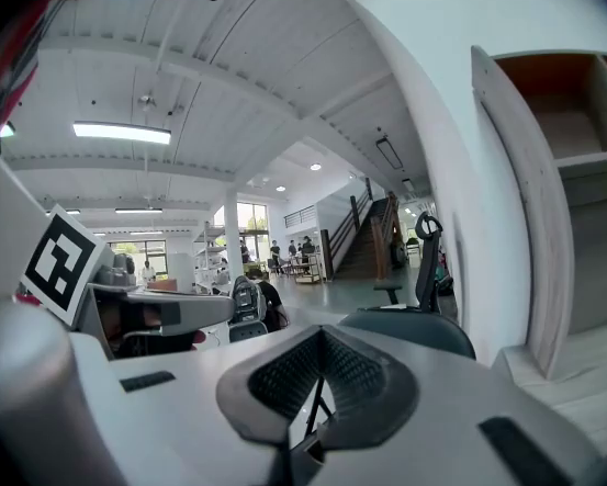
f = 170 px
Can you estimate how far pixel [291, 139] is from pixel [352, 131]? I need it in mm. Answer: 990 mm
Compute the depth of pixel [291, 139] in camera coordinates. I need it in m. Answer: 1.978 m
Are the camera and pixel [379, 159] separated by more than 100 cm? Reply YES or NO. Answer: YES
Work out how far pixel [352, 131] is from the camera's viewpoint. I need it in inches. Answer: 85.7 in
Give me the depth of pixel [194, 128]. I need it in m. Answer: 1.657 m
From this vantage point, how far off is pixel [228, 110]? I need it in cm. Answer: 152.8 cm
